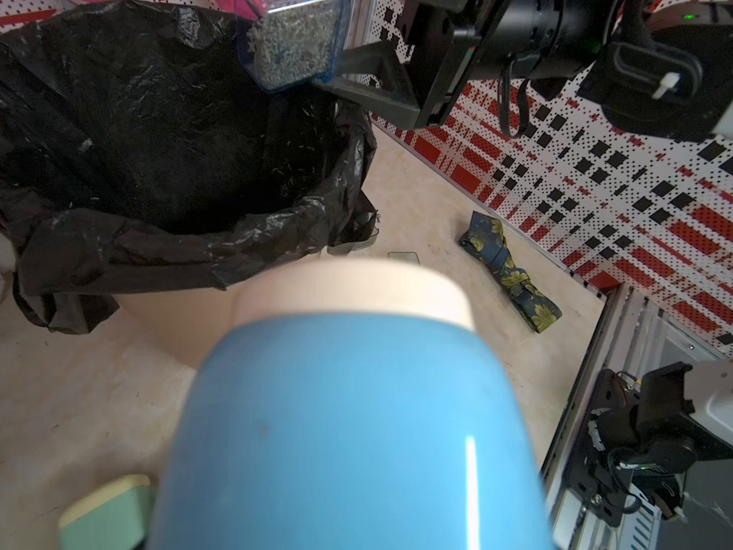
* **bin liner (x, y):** (138, 143)
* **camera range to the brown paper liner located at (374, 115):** not in frame
